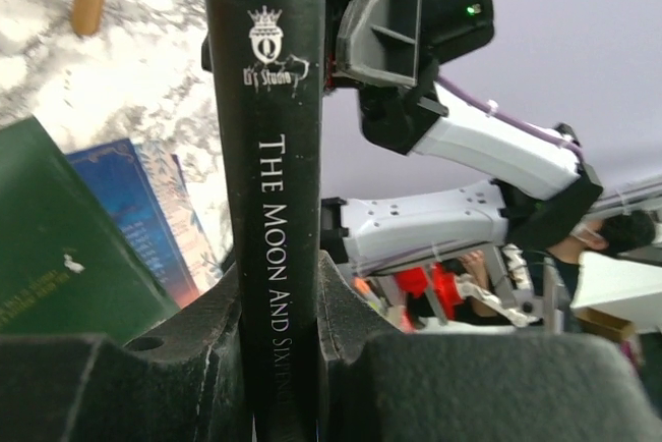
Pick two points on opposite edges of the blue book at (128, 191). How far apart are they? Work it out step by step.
True size ~ 13.0 cm
Opposite edges: (96, 147), (189, 273)
Size in pixels = sqrt((189 - 96)**2 + (273 - 147)**2) = 157 px
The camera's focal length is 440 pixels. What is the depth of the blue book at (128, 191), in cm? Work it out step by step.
Depth = focal length * true size / size in pixels = 440 * 13.0 / 157 = 36.4 cm
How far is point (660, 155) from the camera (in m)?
0.731
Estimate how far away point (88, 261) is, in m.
0.304
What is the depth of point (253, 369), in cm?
9.3
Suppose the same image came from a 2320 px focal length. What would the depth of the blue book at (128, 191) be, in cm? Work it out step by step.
Depth = focal length * true size / size in pixels = 2320 * 13.0 / 157 = 192.1 cm
